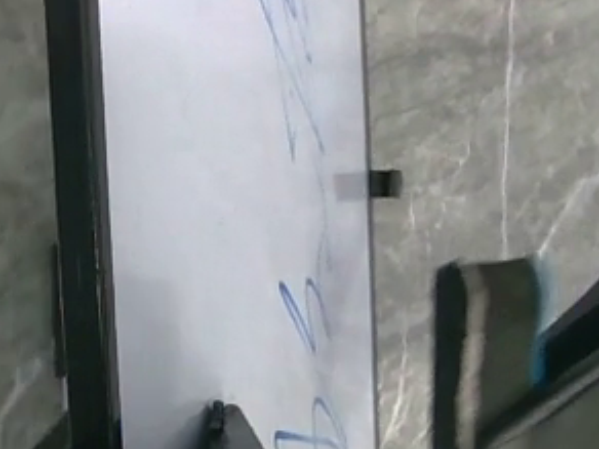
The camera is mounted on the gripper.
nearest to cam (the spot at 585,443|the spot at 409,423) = The spot at 585,443
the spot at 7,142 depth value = 30.5 cm
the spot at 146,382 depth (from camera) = 11.6 cm
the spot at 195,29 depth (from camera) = 14.7 cm
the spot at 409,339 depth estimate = 43.4 cm
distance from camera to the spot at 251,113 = 18.3 cm
